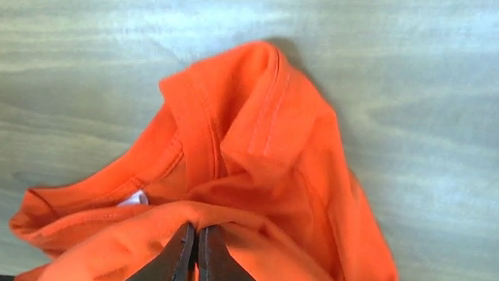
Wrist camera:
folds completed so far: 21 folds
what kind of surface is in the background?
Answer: It's a greyish surface with a wood-grain look.
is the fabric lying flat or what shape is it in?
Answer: bunched up with folds
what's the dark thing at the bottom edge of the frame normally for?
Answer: It looks like the gripper's fingers, which are used for grasping and picking things up.
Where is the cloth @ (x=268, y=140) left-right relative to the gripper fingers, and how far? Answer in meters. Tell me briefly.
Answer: About 0.035 meters to the right.
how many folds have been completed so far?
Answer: 21 folds
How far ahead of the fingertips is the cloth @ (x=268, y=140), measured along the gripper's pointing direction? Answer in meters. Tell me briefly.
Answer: Approximately 0.061 meters.
